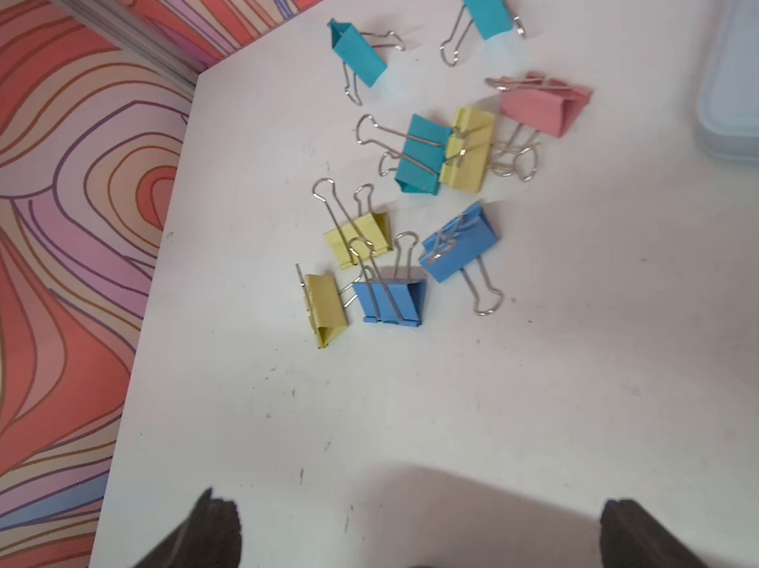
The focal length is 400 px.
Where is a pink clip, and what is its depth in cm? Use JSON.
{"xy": [544, 102], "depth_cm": 26.0}
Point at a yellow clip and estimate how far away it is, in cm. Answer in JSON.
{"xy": [464, 171], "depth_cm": 28.8}
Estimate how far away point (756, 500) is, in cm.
18.1
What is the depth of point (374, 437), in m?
0.30
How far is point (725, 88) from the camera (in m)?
0.20
